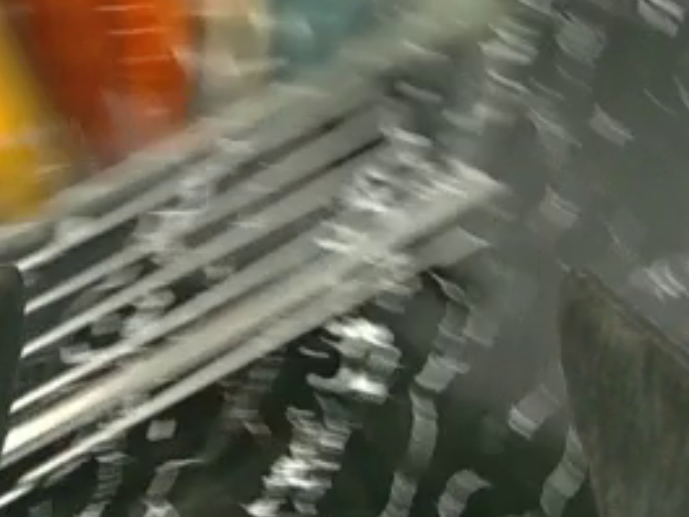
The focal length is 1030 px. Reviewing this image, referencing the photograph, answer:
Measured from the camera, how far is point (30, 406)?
1.770ft

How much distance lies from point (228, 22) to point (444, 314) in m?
0.263

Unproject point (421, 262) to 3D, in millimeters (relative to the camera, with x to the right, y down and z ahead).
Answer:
(42, 1, 571)

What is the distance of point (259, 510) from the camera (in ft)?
1.677

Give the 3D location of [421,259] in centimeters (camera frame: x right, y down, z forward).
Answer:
(4.2, 0.0, 57.2)

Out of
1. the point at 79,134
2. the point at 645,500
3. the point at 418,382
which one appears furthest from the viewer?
the point at 418,382

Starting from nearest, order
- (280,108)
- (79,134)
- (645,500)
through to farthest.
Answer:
1. (645,500)
2. (79,134)
3. (280,108)

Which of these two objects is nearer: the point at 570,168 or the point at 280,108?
the point at 280,108

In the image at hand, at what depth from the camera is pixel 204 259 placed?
1.892 feet

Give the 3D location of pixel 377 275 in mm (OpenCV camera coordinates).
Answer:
(17, 8, 569)

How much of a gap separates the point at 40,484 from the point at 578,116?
366mm

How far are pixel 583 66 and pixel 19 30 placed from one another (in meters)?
0.424

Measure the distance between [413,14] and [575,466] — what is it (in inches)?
10.81

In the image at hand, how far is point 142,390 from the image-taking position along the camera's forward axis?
0.541m

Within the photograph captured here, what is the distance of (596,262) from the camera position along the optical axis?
0.568 metres

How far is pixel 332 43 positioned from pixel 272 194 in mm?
266

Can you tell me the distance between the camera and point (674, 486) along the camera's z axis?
0.108 m

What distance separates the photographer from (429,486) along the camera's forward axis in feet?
1.685

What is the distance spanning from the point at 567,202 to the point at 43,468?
0.318 m

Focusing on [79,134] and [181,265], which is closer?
[79,134]

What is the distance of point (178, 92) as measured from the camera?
343 mm

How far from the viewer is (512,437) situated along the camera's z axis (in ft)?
1.721

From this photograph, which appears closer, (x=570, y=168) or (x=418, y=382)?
(x=418, y=382)
